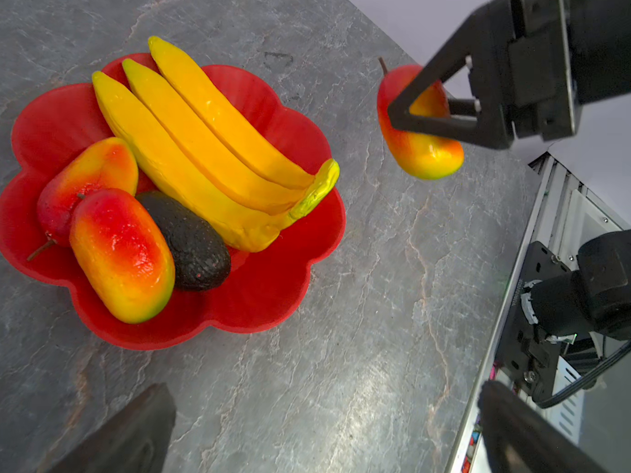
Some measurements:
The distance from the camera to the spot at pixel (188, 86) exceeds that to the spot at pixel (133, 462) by 0.191 metres.
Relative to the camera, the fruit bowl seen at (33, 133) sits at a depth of 0.224 metres.
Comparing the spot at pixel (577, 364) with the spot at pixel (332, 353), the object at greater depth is the spot at pixel (577, 364).
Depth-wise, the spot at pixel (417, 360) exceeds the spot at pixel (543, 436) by 0.239 metres.
